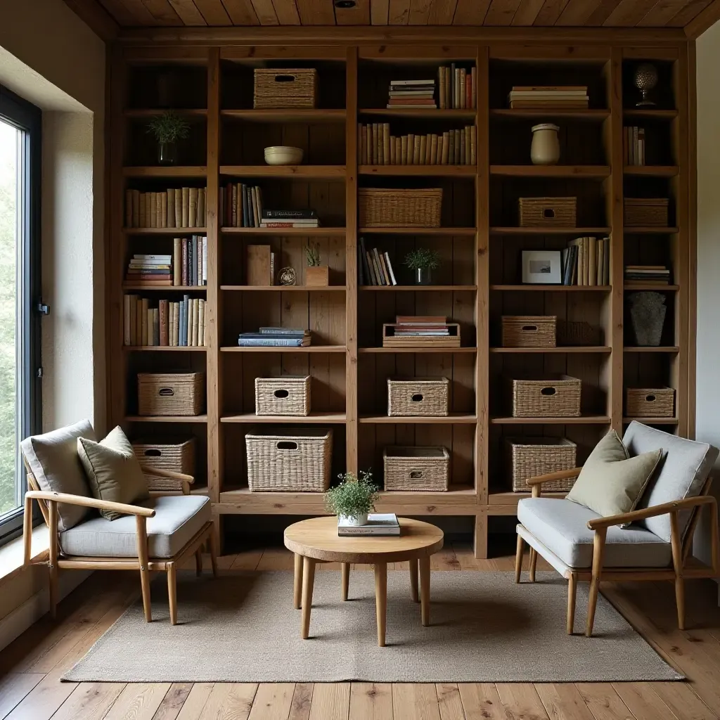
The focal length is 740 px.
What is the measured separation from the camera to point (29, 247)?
12.6 feet

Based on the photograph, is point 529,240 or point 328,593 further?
point 529,240

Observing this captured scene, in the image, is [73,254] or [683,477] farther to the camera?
[73,254]

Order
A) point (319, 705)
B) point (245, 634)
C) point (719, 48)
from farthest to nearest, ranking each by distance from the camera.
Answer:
1. point (719, 48)
2. point (245, 634)
3. point (319, 705)

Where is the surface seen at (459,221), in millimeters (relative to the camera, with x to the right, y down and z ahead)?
(620, -866, 4609)

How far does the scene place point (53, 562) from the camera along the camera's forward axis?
3314 mm

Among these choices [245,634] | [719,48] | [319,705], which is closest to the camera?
[319,705]

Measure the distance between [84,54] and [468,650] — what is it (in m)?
3.51

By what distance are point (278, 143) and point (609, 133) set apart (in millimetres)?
1983

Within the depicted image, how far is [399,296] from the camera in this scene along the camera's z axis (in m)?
4.65

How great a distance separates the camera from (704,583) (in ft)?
12.8

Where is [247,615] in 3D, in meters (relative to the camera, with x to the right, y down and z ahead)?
(-0.52, 1.17, 3.40)

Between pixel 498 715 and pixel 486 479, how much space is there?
1857 millimetres

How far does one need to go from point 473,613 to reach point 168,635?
1369 millimetres

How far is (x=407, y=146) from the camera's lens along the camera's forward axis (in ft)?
14.2

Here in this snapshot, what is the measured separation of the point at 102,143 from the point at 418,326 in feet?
6.80

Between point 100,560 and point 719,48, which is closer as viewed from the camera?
point 100,560

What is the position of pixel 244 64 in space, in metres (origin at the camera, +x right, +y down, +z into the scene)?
(-0.68, -1.75, 4.37)

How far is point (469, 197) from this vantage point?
4.61 m

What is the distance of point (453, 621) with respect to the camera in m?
3.32

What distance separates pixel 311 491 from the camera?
14.2ft

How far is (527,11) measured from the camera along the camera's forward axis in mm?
3979

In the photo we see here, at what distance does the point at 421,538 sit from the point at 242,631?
0.87m
